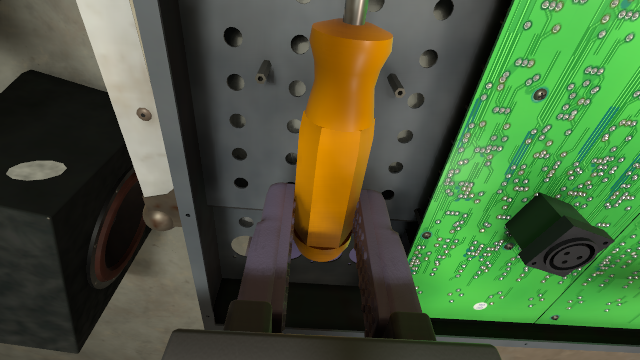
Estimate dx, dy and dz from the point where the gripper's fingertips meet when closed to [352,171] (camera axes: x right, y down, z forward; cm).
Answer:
(0.9, -1.2, -2.9)

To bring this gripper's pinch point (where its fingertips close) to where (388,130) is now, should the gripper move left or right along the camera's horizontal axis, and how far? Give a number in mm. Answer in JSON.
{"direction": "right", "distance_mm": 34}

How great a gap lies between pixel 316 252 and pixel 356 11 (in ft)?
0.275

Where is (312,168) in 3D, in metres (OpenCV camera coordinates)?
(-0.002, -0.004, 0.102)

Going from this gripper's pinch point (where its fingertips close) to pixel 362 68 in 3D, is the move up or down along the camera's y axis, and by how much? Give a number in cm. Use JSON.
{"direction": "up", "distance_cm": 3.8}

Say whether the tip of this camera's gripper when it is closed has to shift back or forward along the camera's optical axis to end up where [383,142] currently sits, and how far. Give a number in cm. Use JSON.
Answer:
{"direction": "forward", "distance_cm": 3.7}

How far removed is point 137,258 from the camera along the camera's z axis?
1090 millimetres

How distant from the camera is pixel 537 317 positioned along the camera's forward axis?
9.15 inches

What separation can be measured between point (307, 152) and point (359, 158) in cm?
1.7

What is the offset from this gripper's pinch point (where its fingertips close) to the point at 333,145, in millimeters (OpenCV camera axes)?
(2, -19, -35)

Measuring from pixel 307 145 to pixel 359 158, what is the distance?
0.017 m

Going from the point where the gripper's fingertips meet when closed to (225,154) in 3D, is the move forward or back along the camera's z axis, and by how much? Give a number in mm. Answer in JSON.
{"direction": "forward", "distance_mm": 41}

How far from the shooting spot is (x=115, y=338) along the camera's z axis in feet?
4.647

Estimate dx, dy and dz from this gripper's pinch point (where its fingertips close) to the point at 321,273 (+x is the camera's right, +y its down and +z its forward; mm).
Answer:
(-1, 65, 118)

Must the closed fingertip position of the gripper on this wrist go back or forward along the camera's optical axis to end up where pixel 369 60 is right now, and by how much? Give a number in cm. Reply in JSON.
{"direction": "back", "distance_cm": 4.9}

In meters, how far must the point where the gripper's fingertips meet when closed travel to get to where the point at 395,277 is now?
0.048

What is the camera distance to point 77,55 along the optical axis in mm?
686

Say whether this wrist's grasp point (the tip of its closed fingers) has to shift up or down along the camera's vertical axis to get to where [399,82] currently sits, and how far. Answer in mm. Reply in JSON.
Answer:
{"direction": "up", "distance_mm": 51}

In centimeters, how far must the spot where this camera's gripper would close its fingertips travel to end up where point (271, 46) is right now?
7.2

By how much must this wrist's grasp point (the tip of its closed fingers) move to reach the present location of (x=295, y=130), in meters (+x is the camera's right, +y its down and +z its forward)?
(-0.016, -0.038, 0.054)
